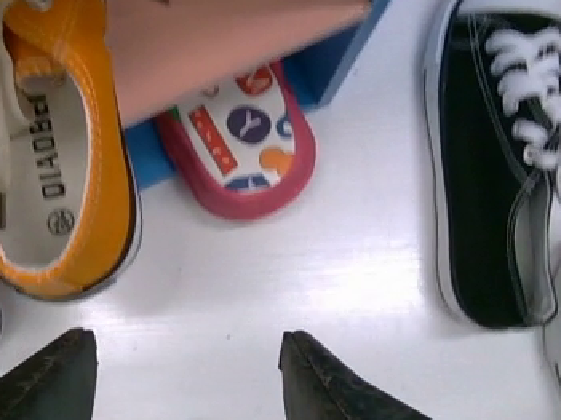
1. If a sideways scanning beam hits the orange shoe after the black canvas sneaker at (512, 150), is it travelling toward the left or right?
[a] left
[b] right
[a] left
2. Of the orange shoe or the black canvas sneaker, which one would someone be wrong to call the one on the right in this photo?
[a] the black canvas sneaker
[b] the orange shoe
[b] the orange shoe
